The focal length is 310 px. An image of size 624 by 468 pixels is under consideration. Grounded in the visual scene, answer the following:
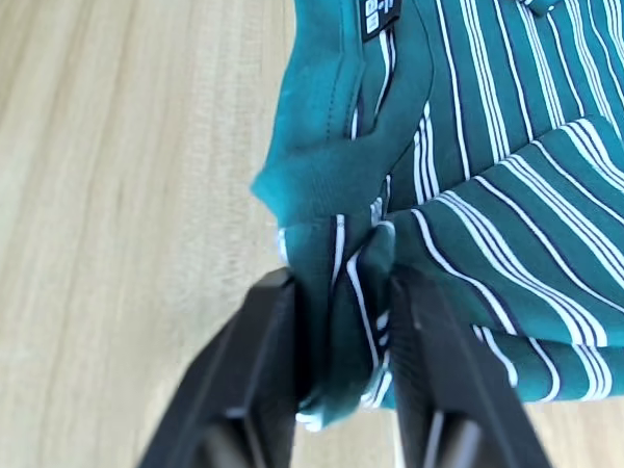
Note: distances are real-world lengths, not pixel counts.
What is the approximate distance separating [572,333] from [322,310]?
8.7 cm

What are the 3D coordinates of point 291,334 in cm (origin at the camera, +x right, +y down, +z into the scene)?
(-0.5, 2.4, 7.5)

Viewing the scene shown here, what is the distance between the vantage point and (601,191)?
13.3cm

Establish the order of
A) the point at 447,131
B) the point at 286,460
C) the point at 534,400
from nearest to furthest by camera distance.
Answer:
1. the point at 286,460
2. the point at 534,400
3. the point at 447,131

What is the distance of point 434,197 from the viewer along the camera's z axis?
0.118m

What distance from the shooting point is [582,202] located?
12.9 centimetres

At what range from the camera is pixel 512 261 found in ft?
0.358

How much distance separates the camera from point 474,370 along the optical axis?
57mm

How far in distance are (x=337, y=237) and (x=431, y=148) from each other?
66 millimetres

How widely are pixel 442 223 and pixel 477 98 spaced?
0.230 feet

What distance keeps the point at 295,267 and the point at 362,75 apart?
3.18 inches

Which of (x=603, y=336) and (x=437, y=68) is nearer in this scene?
(x=603, y=336)

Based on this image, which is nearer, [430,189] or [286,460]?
[286,460]

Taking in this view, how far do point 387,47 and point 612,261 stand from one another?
0.401 feet

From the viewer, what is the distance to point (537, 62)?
161 millimetres

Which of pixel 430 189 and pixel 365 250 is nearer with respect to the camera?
pixel 365 250

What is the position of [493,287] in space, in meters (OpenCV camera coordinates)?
(0.060, 0.018, 0.103)

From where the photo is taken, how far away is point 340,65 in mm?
119

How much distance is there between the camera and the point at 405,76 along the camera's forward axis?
0.427ft

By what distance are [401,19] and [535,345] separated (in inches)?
5.49

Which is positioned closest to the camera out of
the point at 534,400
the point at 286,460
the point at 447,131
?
the point at 286,460

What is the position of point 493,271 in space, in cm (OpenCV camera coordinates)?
(6.1, 1.3, 10.5)

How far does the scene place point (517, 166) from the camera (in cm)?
13.2
